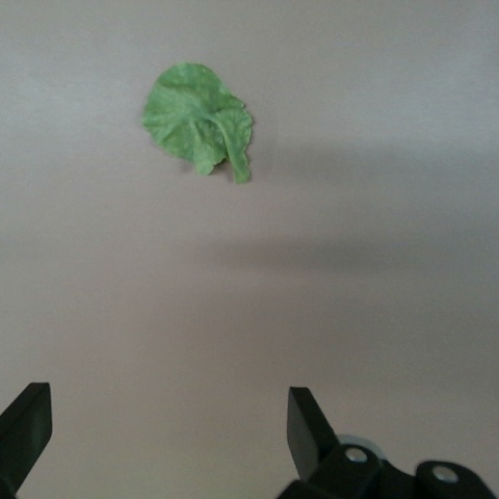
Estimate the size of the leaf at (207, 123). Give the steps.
True size ≈ 11.4 cm
Endpoints: (153, 86), (245, 149)
Size in pixels = √((245 − 153)² + (149 − 86)²) = 112 px
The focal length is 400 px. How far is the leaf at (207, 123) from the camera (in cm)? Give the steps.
Distance = focal length × true size / size in pixels = 400 × 11.4 / 112 = 40.7 cm
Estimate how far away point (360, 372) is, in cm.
50.9
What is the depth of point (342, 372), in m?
0.51
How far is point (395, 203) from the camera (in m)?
0.45
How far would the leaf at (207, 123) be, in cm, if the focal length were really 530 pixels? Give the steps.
Distance = focal length × true size / size in pixels = 530 × 11.4 / 112 = 53.9 cm
